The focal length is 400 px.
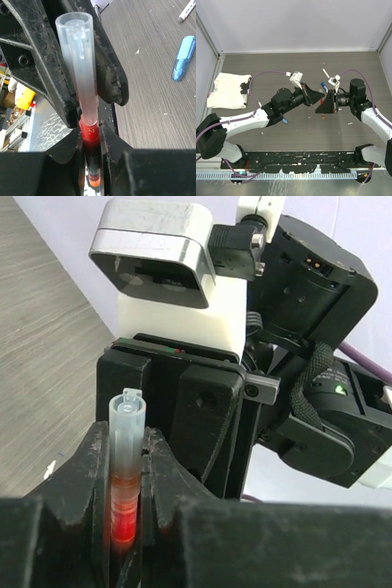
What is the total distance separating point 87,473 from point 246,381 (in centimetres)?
9.1

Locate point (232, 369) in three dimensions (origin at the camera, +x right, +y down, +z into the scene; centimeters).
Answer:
(1.4, -0.9, 16.6)

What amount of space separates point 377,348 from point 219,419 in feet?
1.657

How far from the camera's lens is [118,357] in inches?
6.56

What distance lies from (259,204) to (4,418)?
354 millimetres

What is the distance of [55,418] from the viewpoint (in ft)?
1.527

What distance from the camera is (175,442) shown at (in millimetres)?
164

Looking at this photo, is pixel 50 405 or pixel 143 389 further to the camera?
pixel 50 405

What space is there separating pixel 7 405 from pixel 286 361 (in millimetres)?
308

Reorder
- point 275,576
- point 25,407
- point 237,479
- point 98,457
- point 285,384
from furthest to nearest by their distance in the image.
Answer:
point 25,407 → point 285,384 → point 237,479 → point 98,457 → point 275,576

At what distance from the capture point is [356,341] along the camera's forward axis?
0.599 meters

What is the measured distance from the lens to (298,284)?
0.711 ft

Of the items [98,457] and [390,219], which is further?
[390,219]

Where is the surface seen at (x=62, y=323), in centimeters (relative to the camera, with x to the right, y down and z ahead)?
(-19.4, -10.0, 55.9)

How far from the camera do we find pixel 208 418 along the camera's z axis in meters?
0.159

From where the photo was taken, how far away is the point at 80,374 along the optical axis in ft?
1.786

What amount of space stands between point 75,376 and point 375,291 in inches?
15.86

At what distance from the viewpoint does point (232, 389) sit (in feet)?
0.511

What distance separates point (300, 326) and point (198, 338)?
0.080 metres

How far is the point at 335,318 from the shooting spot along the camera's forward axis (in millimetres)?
229

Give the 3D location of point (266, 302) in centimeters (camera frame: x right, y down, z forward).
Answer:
(3.7, -4.9, 22.5)

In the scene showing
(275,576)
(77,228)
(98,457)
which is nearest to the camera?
(275,576)

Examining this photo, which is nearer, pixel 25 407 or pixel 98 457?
pixel 98 457
